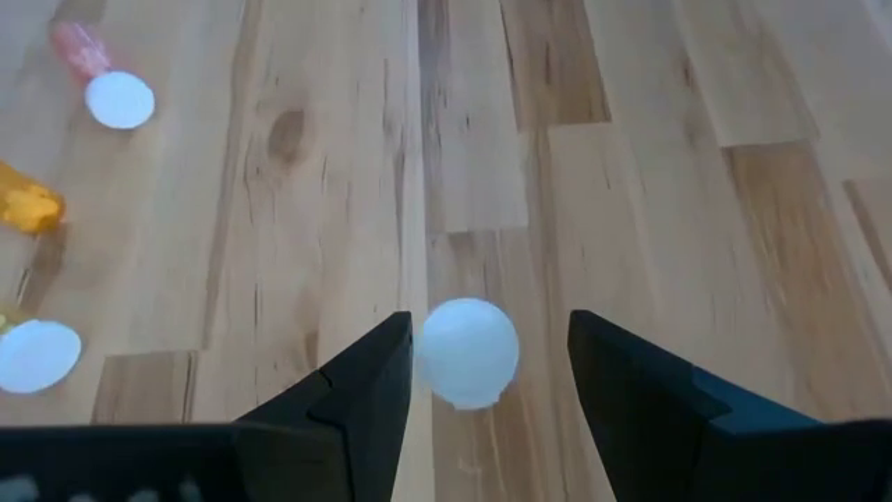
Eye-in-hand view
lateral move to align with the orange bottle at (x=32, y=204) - 19.9cm left
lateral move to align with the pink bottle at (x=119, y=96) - 17.1cm left
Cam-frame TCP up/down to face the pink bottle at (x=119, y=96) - Up
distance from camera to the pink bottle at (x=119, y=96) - 21.2cm
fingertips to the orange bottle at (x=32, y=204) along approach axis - 9.7cm
